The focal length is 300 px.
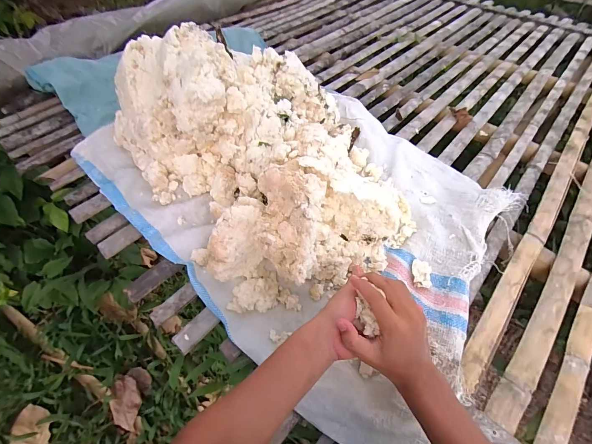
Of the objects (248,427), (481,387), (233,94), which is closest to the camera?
(248,427)

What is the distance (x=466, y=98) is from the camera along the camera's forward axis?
93.8 cm

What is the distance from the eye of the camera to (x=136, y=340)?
123.9cm

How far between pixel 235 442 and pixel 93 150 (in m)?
0.726

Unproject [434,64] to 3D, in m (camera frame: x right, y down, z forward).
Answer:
(0.486, -0.555, 1.062)

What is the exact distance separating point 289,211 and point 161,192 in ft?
1.135

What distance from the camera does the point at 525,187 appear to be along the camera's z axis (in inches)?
28.68

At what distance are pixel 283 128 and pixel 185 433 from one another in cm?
54.9

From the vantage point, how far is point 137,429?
1.091 meters

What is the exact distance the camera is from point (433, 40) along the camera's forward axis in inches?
45.96

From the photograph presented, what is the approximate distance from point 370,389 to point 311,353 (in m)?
0.141

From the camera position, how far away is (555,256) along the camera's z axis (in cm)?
61.6

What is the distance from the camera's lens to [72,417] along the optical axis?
1095 mm

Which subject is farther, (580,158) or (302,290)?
(580,158)

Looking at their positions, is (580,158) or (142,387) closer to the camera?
(580,158)

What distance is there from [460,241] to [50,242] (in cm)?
155.5

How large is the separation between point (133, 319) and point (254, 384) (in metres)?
1.203

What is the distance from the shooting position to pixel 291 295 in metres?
0.534

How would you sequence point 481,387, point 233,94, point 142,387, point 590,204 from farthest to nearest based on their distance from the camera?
point 142,387 → point 590,204 → point 233,94 → point 481,387

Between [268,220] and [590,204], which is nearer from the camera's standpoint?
[268,220]

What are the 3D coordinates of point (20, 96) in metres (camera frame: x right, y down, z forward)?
(-0.847, -0.384, 0.883)

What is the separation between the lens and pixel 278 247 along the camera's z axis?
468 millimetres

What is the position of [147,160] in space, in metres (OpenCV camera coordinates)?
(-0.345, -0.140, 0.674)
